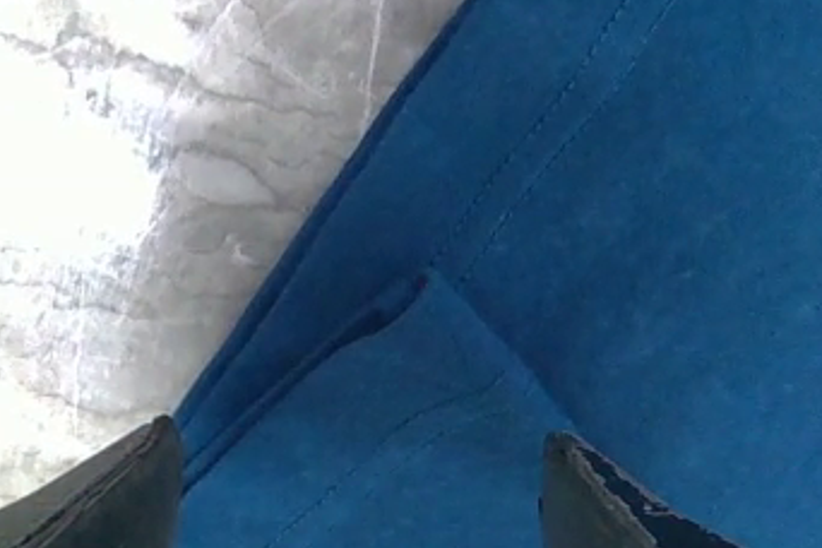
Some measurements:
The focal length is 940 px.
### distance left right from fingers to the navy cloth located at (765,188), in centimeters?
right 6.8 cm

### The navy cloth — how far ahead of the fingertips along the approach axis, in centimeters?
approximately 3.9 cm

